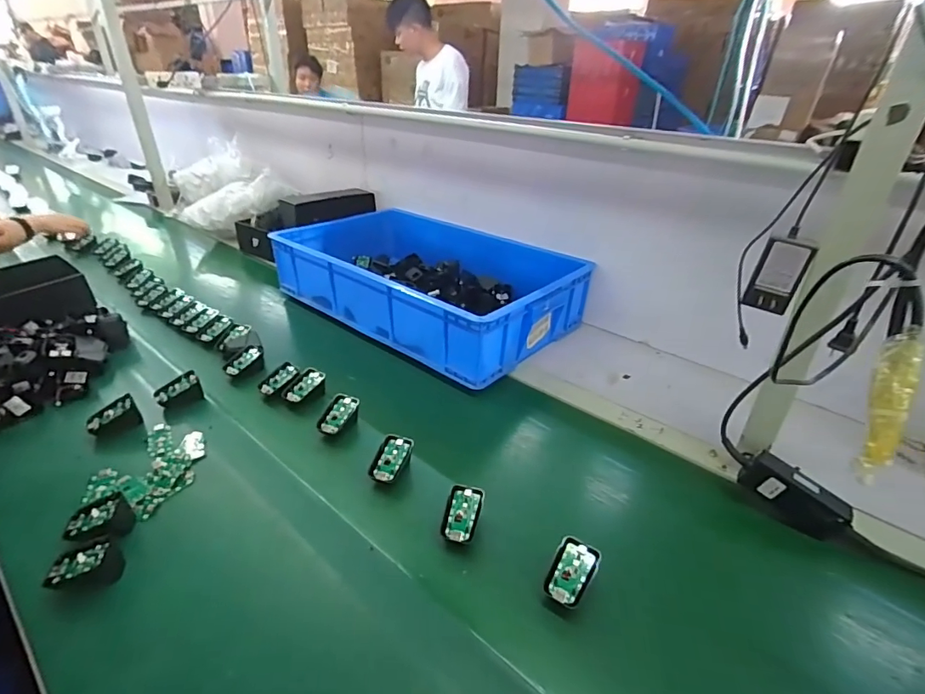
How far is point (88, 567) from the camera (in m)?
0.511
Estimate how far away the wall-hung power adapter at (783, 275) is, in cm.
54.7
